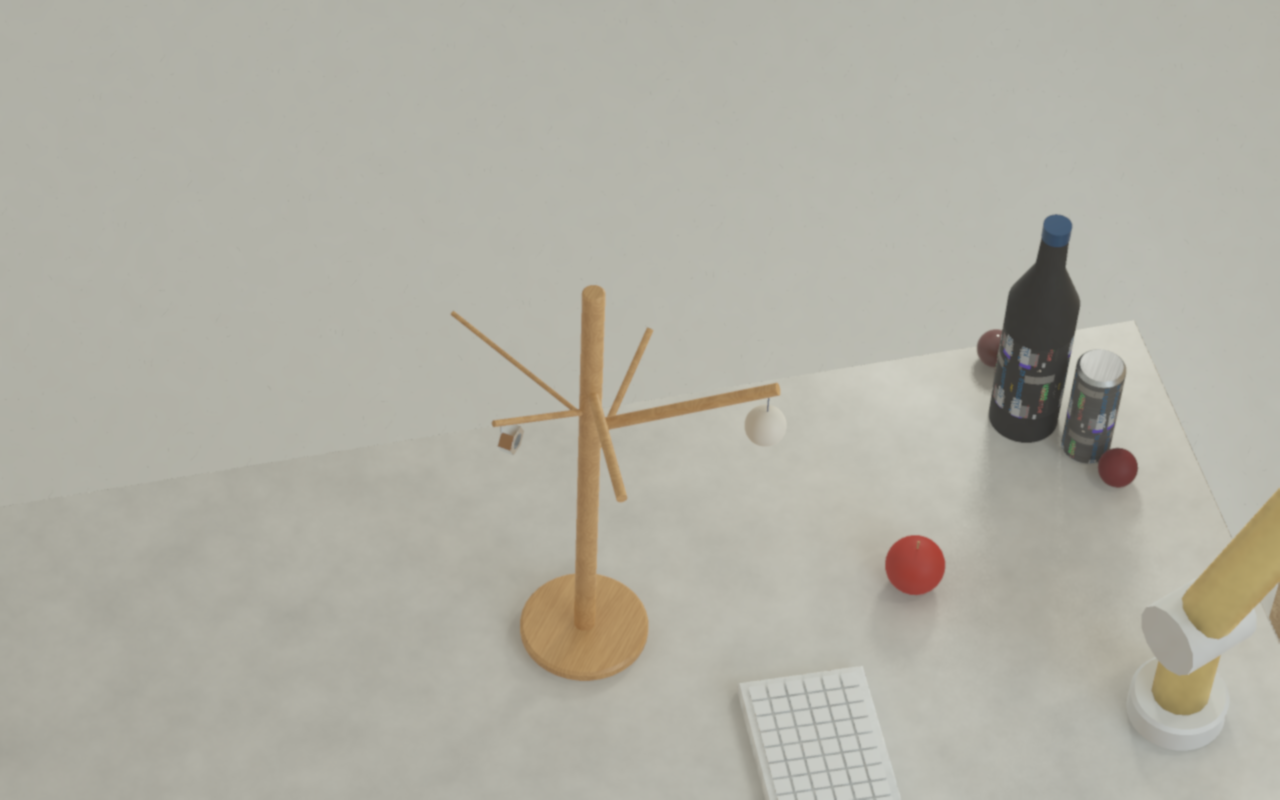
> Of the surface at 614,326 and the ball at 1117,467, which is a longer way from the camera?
surface at 614,326
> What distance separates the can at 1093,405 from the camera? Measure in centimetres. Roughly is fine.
350
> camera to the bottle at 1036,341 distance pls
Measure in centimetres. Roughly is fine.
347
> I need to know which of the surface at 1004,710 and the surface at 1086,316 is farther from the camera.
surface at 1086,316
